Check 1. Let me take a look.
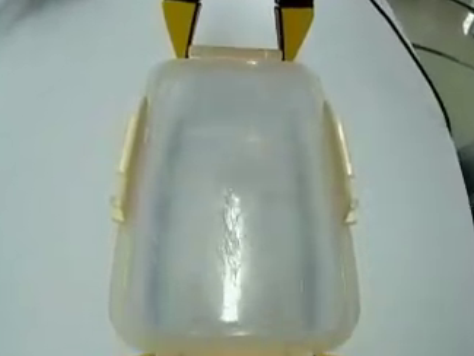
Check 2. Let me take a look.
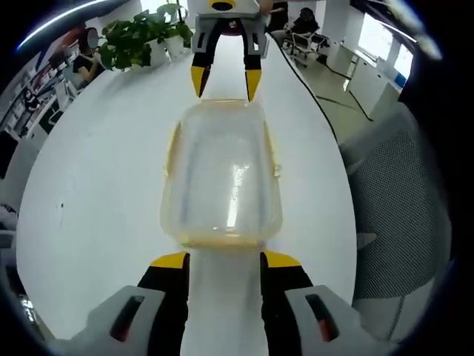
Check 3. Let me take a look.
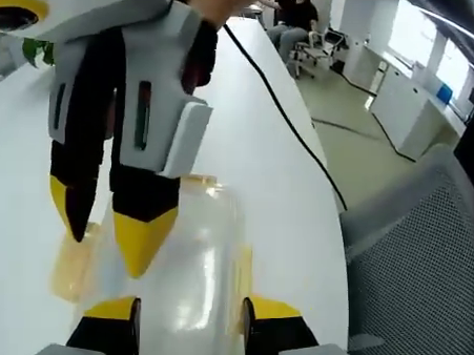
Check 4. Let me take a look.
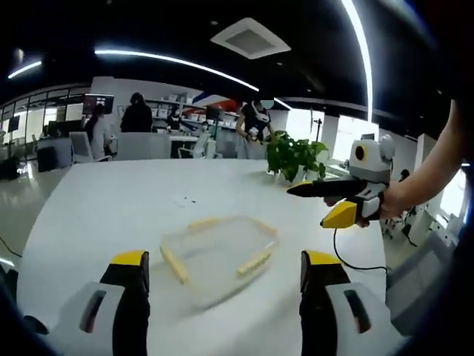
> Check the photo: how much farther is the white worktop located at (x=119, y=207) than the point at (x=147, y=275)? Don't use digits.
Twenty-six centimetres
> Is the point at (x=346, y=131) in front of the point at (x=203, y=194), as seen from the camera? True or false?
False
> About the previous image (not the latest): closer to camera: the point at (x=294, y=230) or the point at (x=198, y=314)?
The point at (x=198, y=314)
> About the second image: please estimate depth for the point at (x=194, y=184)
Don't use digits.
Twenty-two centimetres
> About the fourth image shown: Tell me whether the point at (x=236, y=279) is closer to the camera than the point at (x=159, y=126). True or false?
True
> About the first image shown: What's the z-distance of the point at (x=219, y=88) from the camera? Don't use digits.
Twenty-two centimetres
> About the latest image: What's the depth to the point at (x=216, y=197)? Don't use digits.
Fifty-three centimetres
